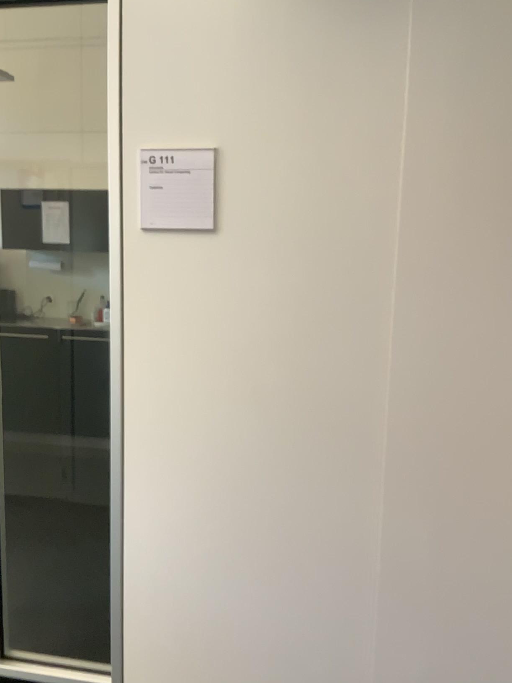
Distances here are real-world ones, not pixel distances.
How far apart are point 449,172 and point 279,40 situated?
546 millimetres

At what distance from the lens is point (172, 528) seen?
6.46 feet

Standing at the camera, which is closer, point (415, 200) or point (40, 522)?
point (415, 200)

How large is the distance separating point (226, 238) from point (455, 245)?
0.60 m

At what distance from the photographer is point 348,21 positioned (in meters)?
1.71

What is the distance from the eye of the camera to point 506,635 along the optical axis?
182cm

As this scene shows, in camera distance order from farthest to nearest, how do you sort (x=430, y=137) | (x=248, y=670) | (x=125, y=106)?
1. (x=248, y=670)
2. (x=125, y=106)
3. (x=430, y=137)

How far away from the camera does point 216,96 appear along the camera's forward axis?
1.80m

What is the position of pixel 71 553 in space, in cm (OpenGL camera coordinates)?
(-88, -101, -321)

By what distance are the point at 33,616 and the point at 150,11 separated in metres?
2.21

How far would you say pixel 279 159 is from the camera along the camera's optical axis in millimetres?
1789

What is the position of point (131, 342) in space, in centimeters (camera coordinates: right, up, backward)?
(-35, 0, -192)

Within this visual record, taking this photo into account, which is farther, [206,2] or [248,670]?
[248,670]

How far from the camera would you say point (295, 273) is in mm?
1818

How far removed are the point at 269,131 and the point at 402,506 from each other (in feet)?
3.47

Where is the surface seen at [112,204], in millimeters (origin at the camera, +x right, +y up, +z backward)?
(-401, 384, -1910)

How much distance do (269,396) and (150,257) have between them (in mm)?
507

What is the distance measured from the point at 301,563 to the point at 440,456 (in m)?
0.50

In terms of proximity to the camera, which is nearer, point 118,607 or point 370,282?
point 370,282

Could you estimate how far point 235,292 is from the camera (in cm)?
185

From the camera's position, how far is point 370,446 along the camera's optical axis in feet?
6.01

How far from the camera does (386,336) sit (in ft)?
5.87

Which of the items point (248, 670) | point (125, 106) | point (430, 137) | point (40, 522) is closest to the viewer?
point (430, 137)
